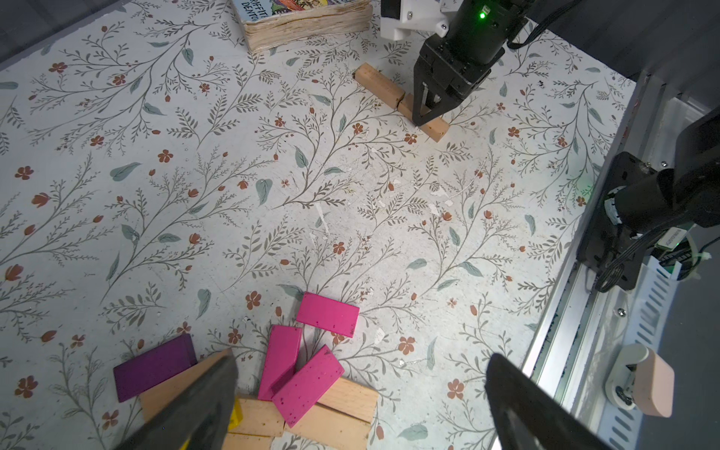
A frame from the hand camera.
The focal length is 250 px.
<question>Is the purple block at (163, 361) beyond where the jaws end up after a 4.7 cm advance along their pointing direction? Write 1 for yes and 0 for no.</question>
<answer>1</answer>
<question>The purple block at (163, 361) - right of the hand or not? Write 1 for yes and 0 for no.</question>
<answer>0</answer>
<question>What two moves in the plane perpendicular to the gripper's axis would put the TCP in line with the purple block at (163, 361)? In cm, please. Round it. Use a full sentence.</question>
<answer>Aligning the claw with the purple block at (163, 361) in the gripper's frame takes 18 cm to the left and 12 cm down.</answer>
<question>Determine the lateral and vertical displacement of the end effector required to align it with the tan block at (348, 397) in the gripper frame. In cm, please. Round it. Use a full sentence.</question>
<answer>The horizontal and vertical correction to target the tan block at (348, 397) is 1 cm to the left and 15 cm down.</answer>
